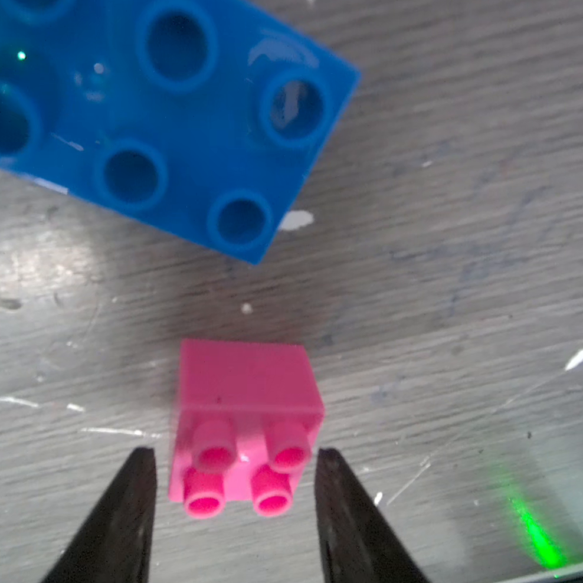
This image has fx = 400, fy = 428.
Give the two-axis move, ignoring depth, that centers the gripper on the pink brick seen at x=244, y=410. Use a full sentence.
Move 0.1 cm left and 2.1 cm up to align with the pink brick seen at x=244, y=410.
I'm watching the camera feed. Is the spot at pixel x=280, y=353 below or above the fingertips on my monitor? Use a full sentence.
In the image, the spot at pixel x=280, y=353 is above the fingertips.
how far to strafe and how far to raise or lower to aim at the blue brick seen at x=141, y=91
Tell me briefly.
Shift 1.3 cm left and 8.1 cm up.
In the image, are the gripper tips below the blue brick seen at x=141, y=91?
Yes.
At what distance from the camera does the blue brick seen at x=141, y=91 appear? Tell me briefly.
4.9 cm or so.
